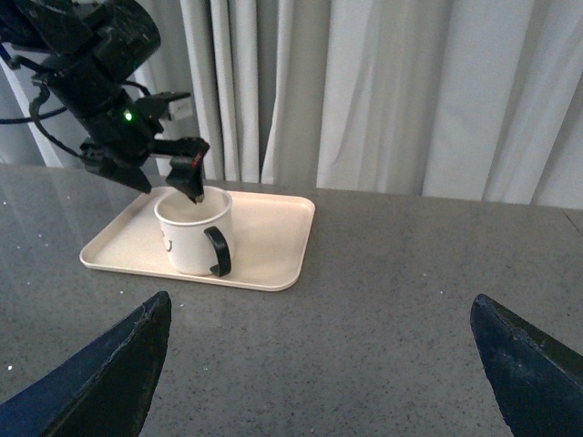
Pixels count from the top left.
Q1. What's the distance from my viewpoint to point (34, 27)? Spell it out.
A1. Twenty-eight centimetres.

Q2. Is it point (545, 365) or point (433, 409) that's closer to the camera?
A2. Point (545, 365).

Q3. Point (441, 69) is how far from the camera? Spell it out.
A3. Fifty-four centimetres.

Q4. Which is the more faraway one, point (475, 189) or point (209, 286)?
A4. Point (475, 189).

